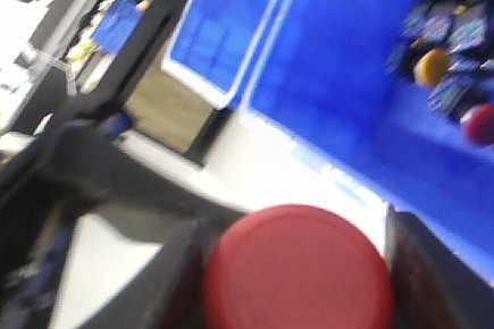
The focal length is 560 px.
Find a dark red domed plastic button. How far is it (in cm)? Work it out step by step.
Position in the image: (299, 304)
Edge pixels: (203, 297), (392, 297)
Size in the image = 392 − 203 = 189 px
True size ≈ 3.3 cm
Distance from the camera = focal length × true size ÷ size in the image = 560 × 3.3 ÷ 189 = 9.8 cm
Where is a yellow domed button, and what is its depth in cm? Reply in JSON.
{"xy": [430, 69], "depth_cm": 54.6}
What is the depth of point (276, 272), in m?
0.098
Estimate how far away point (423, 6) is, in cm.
59.0
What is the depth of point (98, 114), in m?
0.210
